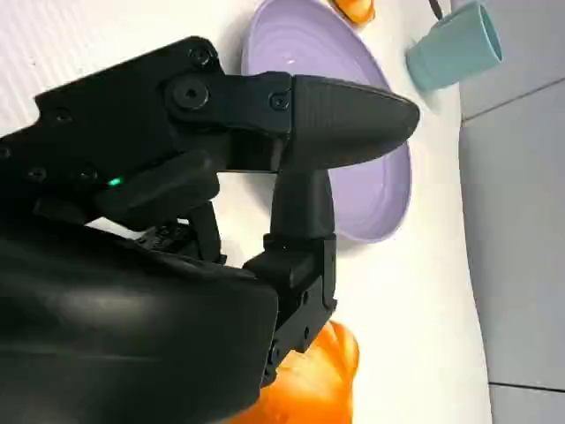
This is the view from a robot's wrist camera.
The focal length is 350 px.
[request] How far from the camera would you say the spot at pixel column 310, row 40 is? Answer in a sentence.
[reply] The range from the camera to the spot at pixel column 310, row 40 is 0.277 m.
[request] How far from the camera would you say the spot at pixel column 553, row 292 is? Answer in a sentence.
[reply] The range from the camera to the spot at pixel column 553, row 292 is 0.382 m.
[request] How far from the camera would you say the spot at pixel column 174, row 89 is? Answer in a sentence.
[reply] The range from the camera to the spot at pixel column 174, row 89 is 0.064 m.
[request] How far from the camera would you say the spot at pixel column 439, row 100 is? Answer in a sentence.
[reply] The range from the camera to the spot at pixel column 439, row 100 is 0.473 m.
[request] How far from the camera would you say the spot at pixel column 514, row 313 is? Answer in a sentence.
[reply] The range from the camera to the spot at pixel column 514, row 313 is 0.408 m.
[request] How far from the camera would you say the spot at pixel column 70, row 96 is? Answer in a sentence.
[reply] The range from the camera to the spot at pixel column 70, row 96 is 0.062 m.
